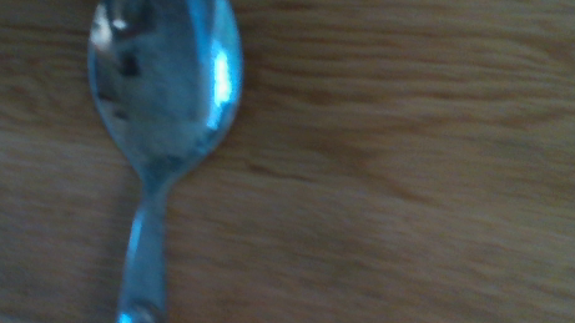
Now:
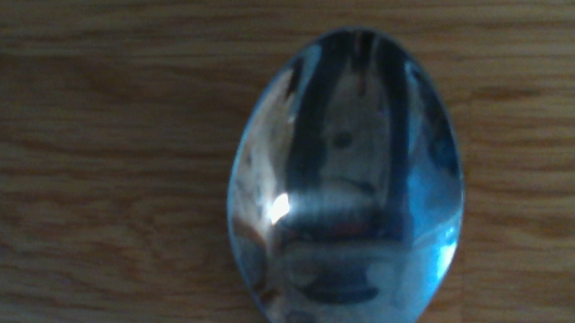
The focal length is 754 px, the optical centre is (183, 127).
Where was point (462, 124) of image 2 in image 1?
[259, 23]
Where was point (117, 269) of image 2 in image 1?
[22, 104]
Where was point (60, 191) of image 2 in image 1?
out of view
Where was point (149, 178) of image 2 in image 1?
[49, 46]
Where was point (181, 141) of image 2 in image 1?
[74, 23]
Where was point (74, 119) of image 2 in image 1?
[5, 4]
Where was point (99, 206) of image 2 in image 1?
[15, 62]
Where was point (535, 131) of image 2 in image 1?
[307, 31]
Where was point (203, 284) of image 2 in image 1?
[77, 117]
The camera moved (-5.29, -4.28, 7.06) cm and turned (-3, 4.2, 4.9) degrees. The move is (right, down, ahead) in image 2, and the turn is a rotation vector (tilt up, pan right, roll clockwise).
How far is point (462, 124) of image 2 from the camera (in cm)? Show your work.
Same point in image 1: (259, 23)
Lens distortion: small
Without the rotation = (259, 23) rotated by (3, -4.2, -4.9) degrees = (193, -21)
Disparity in x = 193 - 462 = -269 px
Pixels from centre = 193 - 183 = 10 px
Depth = (focal length * move right - pixels from centre * move ahead) / disparity = (754 * (-5.29) - 10 * 7.06) / (-269) = (-3988.66 - 70.6) / (-269) = -4059.26 / (-269) = 15.1 cm
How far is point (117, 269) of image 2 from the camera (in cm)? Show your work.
Same point in image 1: (22, 104)
Lens distortion: small
Without the rotation = (22, 104) rotated by (3, -4.2, -4.9) degrees = (-40, 80)
Disparity in y = 80 - 269 = -189 px
Pixels from centre = 80 - 127 = -47 px
Depth = (focal length * move down - pixels from centre * move ahead) / disparity = (754 * (-4.28) - (-47) * 7.06) / (-189) = (-3227.12 - (-331.82)) / (-189) = -2895.3 / (-189) = 15.3 cm
